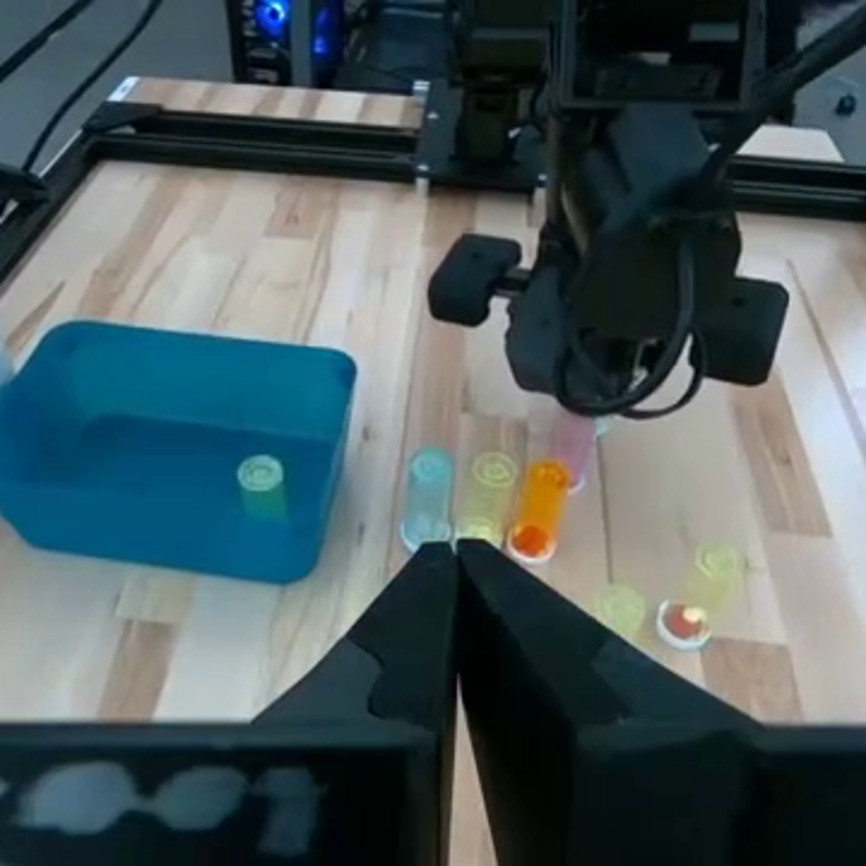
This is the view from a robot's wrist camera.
[request] camera fixed. does the teal basket located at (140, 412) move left or right to get centred horizontally?
[reply] right
[request] Is 20 cm forward too far, in the sense that the gripper's fingertips would go past the teal basket located at (140, 412)? (Y/N)
[reply] N
